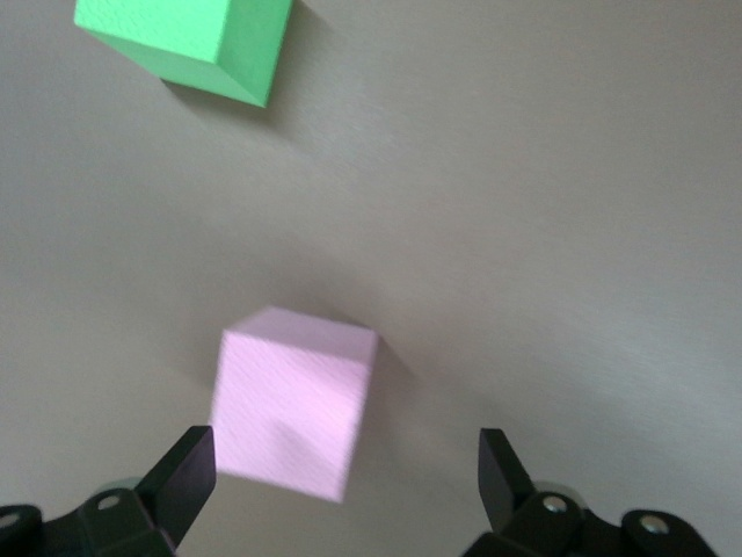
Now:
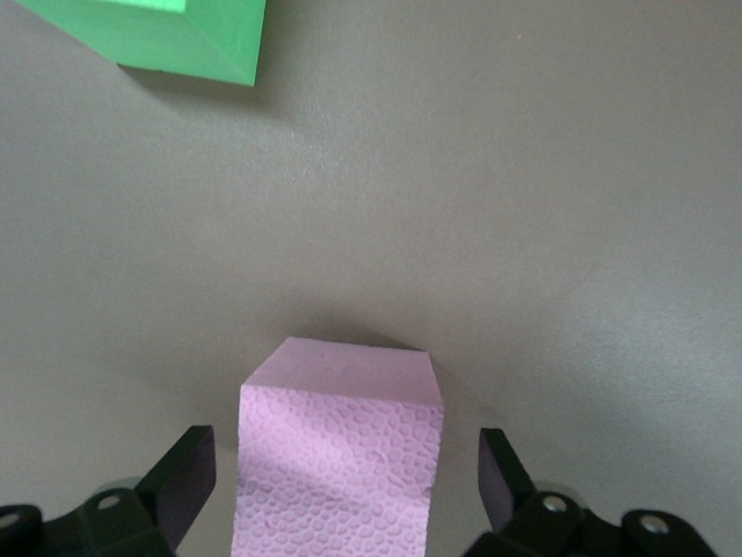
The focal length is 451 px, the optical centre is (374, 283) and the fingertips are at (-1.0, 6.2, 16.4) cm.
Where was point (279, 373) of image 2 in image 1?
[256, 328]
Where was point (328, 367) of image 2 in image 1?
[295, 330]
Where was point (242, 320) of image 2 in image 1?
[235, 289]
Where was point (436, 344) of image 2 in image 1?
[384, 325]
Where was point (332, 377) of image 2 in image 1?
[295, 337]
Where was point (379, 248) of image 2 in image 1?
[348, 245]
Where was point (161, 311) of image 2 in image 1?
[173, 276]
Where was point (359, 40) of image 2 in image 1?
[350, 80]
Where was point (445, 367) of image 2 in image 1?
[390, 345]
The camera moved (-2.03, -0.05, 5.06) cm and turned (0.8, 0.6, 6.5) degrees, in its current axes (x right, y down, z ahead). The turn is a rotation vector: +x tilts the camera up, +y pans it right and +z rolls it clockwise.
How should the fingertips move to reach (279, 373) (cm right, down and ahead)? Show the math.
In image 1: (256, 328)
Lens distortion: small
Corrected for the turn = (256, 328) rotated by (-0.8, -0.6, -6.5) degrees = (257, 348)
Parallax in y = 348 - 373 = -25 px
Pixels from centre = 348 - 283 = 65 px
Depth = (focal length · move down - pixels from centre · move ahead) / parallax = (451 · (-0.05) - 65 · 5.06) / (-25) = (-22.55 - 328.9) / (-25) = -351.45 / (-25) = 14.1 cm
Right of the camera = (x - centre x) · depth / focal length = (279 - 374) · 14.1 / 451 = -3.0 cm
Down from the camera = (y - centre y) · depth / focal length = (373 - 283) · 14.1 / 451 = 2.8 cm
From the fingertips = (right, down, depth) - fingertips = (-3.0, 2.8, 14.1) - (-1.0, 6.2, 16.4) = (-2.0, -3.4, -2.3) cm
Between the fingers? no
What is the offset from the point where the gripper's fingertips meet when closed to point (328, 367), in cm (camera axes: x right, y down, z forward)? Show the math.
In image 1: (295, 330)
Lens distortion: small
Corrected for the turn = (295, 330) rotated by (-0.8, -0.6, -6.5) degrees = (296, 345)
Parallax in x = 296 - 328 = -32 px
Pixels from centre = 296 - 374 = -78 px
Depth = (focal length · move right - pixels from centre · move ahead) / parallax = (451 · (-2.03) - (-78) · 5.06) / (-32) = (-915.53 - (-394.68)) / (-32) = -520.85 / (-32) = 16.3 cm
Right of the camera = (x - centre x) · depth / focal length = (328 - 374) · 16.3 / 451 = -1.7 cm
Down from the camera = (y - centre y) · depth / focal length = (367 - 283) · 16.3 / 451 = 3.0 cm
From the fingertips = (right, down, depth) - fingertips = (-1.7, 3.0, 16.3) - (-1.0, 6.2, 16.4) = (-0.7, -3.2, -0.1) cm
Between the fingers? no
